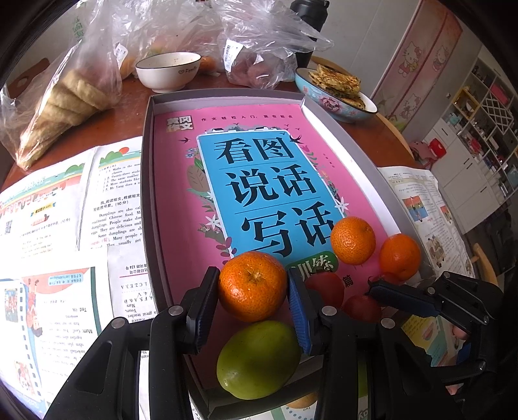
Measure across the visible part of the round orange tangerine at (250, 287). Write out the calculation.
Actual span ≈ 3.7 cm
Endpoints: (218, 287), (287, 287)
Span in pixels = 287 - 218 = 69 px
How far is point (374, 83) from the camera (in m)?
1.070
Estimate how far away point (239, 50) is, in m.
0.241
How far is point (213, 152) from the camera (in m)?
0.188
